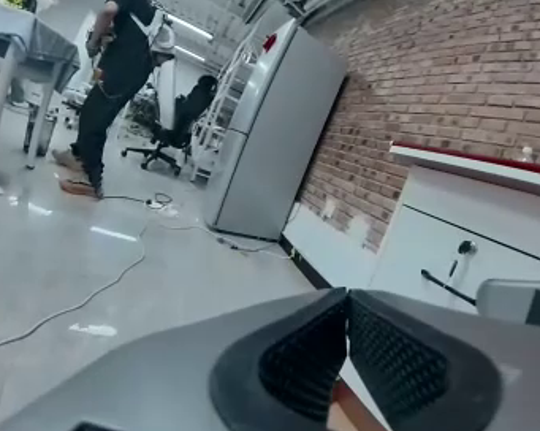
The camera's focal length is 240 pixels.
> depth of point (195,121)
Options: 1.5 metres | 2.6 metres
2.6 metres
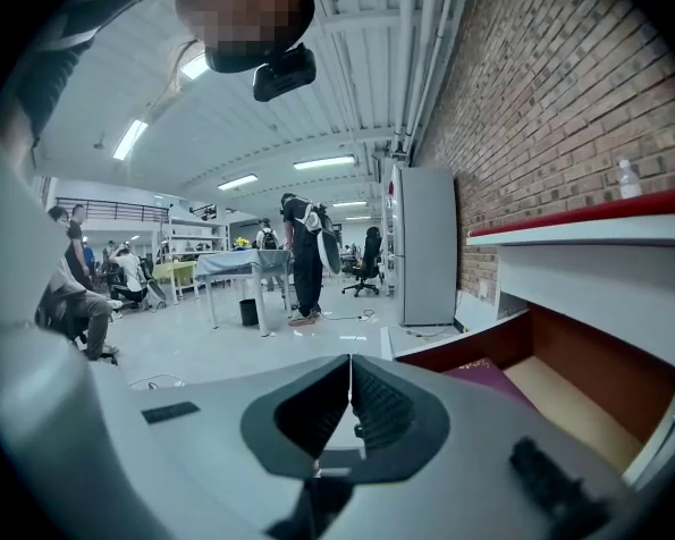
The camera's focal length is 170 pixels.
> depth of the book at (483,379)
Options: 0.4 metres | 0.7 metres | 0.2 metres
0.2 metres
